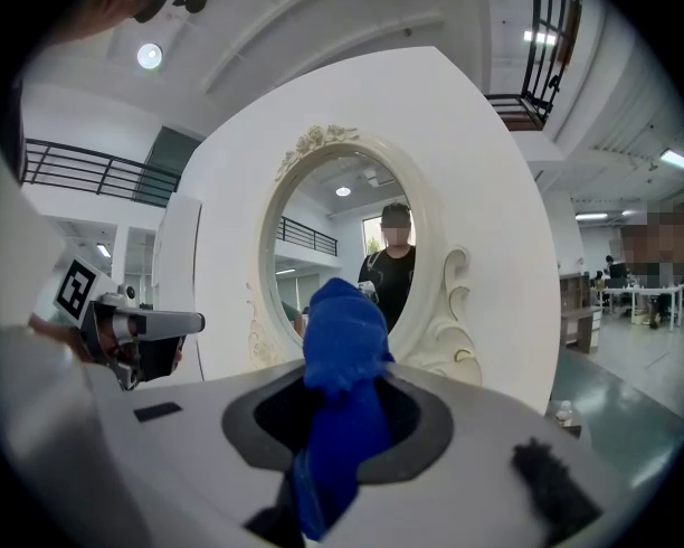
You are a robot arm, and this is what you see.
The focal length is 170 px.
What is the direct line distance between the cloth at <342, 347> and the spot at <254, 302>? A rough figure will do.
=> about 52 centimeters
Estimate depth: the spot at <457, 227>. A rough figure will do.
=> about 26 centimeters
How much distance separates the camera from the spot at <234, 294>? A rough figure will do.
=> about 67 centimeters
